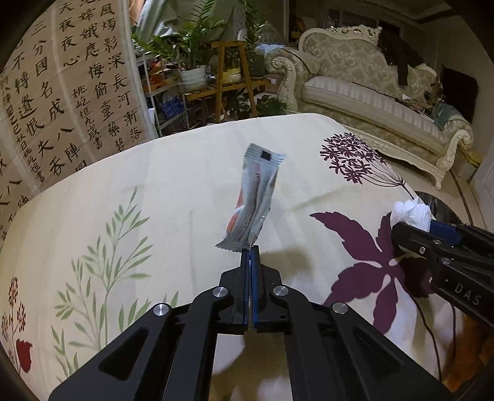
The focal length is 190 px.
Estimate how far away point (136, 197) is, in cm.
18.4
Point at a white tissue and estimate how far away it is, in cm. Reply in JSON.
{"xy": [407, 215], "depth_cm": 11.2}
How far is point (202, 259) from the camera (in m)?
0.14
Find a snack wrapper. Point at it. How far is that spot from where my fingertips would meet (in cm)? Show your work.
Where the fingertips would meet: at (249, 256), depth ≈ 13.1 cm
Snack wrapper: at (261, 163), depth ≈ 11.3 cm
Forward = object depth - fingertip depth = 11.3 - 13.1 = -1.8 cm
Right of the fingertips ≈ 0.8 cm
Down from the fingertips ≈ -6.1 cm
Distance = √(forward² + right² + down²) = √((-1.8)² + 0.8² + (-6.1)²) = 6.4 cm
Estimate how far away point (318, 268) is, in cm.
13.0
